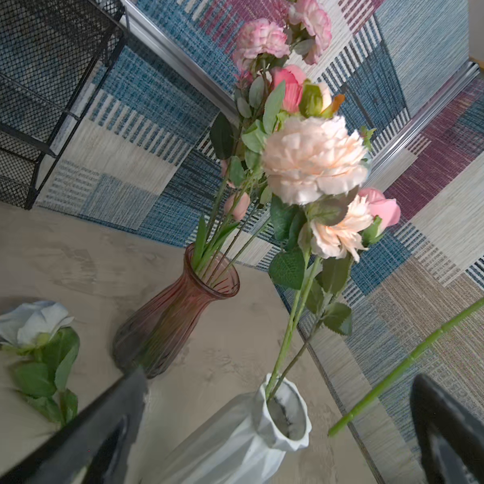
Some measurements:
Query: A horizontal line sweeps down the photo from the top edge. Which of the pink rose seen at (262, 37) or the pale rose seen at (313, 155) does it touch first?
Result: The pink rose
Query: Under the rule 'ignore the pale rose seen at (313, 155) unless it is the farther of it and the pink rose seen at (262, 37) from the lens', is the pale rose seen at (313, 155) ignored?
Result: Yes
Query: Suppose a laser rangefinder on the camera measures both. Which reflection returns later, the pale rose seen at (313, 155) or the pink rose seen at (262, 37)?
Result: The pink rose
